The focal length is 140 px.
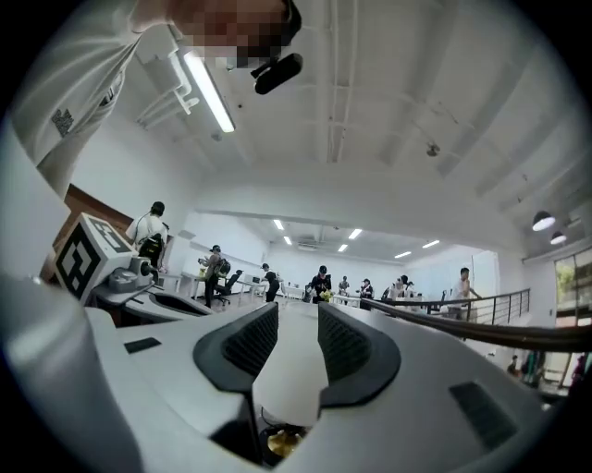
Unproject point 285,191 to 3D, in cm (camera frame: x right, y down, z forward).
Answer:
(-22.4, -81.9, 253.5)

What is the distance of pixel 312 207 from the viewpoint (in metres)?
2.394

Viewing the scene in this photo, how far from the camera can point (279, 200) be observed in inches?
98.68

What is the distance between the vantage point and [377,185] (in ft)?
7.684

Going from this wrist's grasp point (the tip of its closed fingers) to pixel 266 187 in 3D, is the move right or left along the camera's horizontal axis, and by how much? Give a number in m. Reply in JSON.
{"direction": "left", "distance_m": 0.591}

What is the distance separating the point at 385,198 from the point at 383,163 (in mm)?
799

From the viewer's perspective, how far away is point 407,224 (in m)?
2.139

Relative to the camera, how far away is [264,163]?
2.793m

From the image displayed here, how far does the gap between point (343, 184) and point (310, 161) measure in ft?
2.825

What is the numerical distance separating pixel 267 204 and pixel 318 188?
3.215 feet

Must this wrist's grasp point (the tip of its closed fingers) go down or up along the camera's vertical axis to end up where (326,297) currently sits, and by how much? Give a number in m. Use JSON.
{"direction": "down", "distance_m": 0.870}

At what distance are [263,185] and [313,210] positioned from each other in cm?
113.8

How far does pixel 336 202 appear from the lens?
2.359 meters

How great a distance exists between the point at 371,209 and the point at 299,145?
1761 millimetres

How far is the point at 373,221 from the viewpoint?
2.224 metres

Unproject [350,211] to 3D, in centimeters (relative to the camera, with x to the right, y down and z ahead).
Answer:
(90.8, -41.9, 229.8)

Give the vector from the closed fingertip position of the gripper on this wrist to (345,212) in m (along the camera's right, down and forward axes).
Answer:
(0.831, -0.438, 2.194)

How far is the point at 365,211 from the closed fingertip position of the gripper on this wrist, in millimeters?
2520

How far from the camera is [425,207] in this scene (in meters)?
2.142

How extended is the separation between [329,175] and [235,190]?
1.949 meters

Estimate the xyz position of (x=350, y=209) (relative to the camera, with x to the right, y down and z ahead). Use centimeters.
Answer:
(91.3, -45.3, 230.7)

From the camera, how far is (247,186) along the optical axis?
2.707 meters
